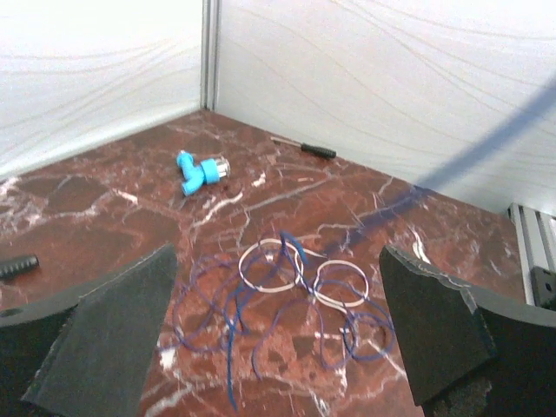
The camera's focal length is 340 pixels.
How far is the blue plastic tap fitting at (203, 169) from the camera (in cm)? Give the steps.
True size ≈ 7.2 cm
Endpoints: (183, 173), (228, 165)
Size in pixels = sqrt((228 - 183)^2 + (173 - 165)^2) = 46 px
Depth = focal length * true size / size in pixels = 340 * 7.2 / 46 = 53.2 cm
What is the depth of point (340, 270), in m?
0.435
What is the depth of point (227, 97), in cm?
84.7
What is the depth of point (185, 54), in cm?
75.5
